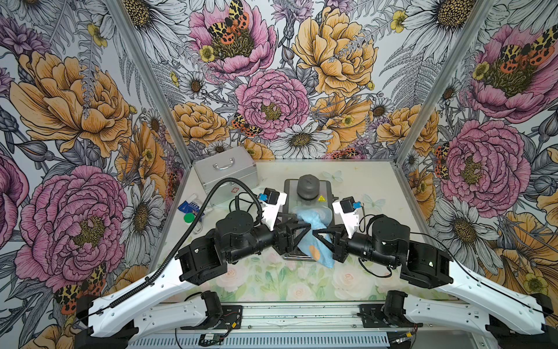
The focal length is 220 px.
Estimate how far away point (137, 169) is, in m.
0.84
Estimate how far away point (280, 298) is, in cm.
79.6
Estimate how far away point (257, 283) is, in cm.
82.7
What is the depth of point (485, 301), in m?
0.42
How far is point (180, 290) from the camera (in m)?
0.44
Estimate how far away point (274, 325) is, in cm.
74.3
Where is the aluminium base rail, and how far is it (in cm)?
(284, 317), 76.9 cm
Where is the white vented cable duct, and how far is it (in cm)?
(188, 341), 71.4 cm
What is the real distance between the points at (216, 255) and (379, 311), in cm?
62.7
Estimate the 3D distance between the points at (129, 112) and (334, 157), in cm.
97.9
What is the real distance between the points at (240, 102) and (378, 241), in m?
0.84
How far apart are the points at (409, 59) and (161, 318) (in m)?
1.18
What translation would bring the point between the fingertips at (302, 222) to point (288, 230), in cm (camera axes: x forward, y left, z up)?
-8.3, 3.9, -0.4
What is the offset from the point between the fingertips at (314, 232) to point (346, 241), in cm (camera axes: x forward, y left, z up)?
-9.0, -6.2, 0.0
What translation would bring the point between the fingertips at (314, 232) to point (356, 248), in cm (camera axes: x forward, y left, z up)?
-8.5, -8.7, -1.7
